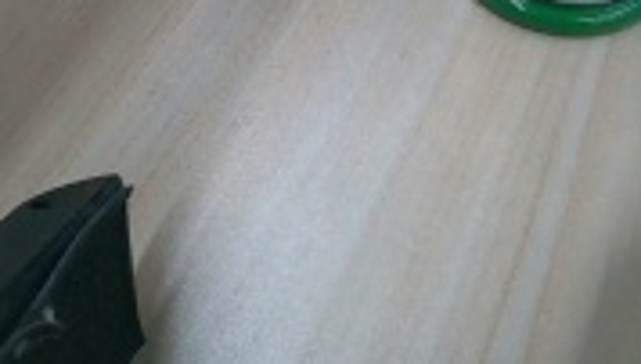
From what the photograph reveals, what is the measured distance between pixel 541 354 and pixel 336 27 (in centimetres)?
6.1

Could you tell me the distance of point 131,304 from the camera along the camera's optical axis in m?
0.098

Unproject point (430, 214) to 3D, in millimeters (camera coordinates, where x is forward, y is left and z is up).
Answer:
(112, -16, -5)

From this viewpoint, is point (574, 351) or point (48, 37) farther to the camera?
point (48, 37)

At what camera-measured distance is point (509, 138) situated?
117 millimetres

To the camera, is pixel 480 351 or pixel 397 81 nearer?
pixel 480 351

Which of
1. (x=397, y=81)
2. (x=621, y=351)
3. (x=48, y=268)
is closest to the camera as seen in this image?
(x=48, y=268)

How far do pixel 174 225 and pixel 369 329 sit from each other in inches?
1.23

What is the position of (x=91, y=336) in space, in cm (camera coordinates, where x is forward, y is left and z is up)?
(8.0, 2.3, -1.6)

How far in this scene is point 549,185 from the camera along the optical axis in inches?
4.47

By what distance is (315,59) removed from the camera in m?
0.125

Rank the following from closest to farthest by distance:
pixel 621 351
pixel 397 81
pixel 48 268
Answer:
pixel 48 268, pixel 621 351, pixel 397 81

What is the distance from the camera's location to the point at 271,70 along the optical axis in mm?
124

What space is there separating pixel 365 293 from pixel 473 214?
2.0 cm

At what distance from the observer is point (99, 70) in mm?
125

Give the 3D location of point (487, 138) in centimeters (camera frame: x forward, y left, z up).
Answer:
(11.7, -2.5, 0.7)

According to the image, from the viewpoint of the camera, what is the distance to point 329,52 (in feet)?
0.411

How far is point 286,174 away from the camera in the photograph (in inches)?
4.54

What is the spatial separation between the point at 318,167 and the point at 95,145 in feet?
0.110

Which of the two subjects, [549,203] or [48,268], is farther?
[549,203]

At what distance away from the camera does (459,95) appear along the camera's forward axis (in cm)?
12.1

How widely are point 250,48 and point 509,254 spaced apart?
5.2 centimetres

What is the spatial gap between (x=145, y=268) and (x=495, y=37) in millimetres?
66
